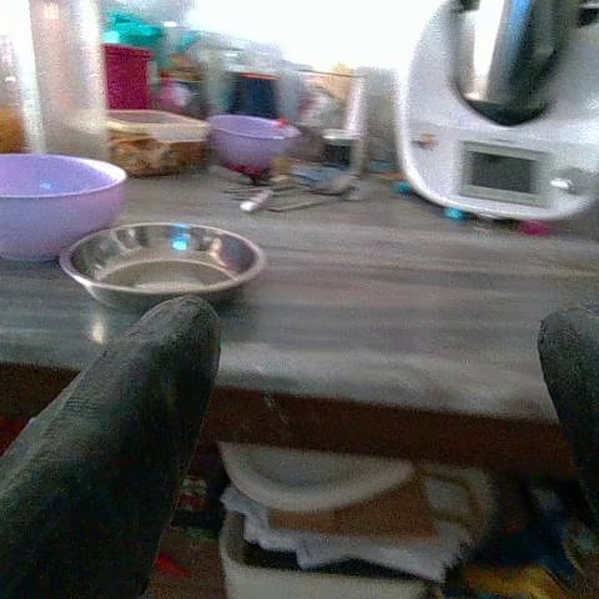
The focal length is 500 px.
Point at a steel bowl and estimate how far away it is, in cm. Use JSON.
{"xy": [166, 258], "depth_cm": 38.6}
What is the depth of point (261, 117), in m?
0.85
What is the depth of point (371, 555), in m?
0.71
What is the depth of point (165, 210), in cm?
54.3
